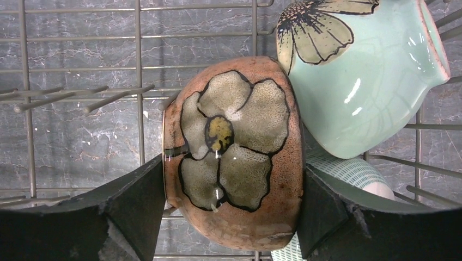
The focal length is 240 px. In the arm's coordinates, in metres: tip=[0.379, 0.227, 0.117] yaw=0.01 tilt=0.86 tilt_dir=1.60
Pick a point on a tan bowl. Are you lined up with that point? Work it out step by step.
Tan bowl: at (233, 149)
Going straight down, the gripper lands at: (227, 157)
Gap right in the picture ≈ 0.004 m
Gap up in the picture ≈ 0.009 m
Picture right, in the arm's axes = (cos(yaw), sin(yaw)) = (cos(0.01), sin(0.01)) = (1.000, 0.010)
Picture up, in the arm's axes = (-sin(yaw), cos(yaw)) = (-0.010, 1.000)
Move = gap right × picture right + gap up × picture up = 0.004 × (1.000, 0.010) + 0.009 × (-0.010, 1.000) = (0.004, 0.009) m
Target = tip + move = (0.379, 0.227) + (0.004, 0.009) = (0.383, 0.236) m
Length of the move = √(0.004² + 0.009²) = 0.010 m
Lined up (within 0.02 m)? 0.010 < 0.02, so yes
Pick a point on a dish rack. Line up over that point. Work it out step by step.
Dish rack: at (89, 85)
Going straight down, the gripper lands at: (227, 157)
Gap right in the picture ≈ -0.152 m
Gap up in the picture ≈ 0.064 m
Picture right, in the arm's axes = (cos(yaw), sin(yaw)) = (cos(0.01), sin(0.01)) = (1.000, 0.010)
Picture up, in the arm's axes = (-sin(yaw), cos(yaw)) = (-0.010, 1.000)
Move = gap right × picture right + gap up × picture up = -0.152 × (1.000, 0.010) + 0.064 × (-0.010, 1.000) = (-0.153, 0.062) m
Target = tip + move = (0.379, 0.227) + (-0.153, 0.062) = (0.226, 0.289) m
Length of the move = √((-0.153)² + 0.062²) = 0.165 m
Lined up already (within 0.02 m)? 0.165 ≥ 0.02, so no
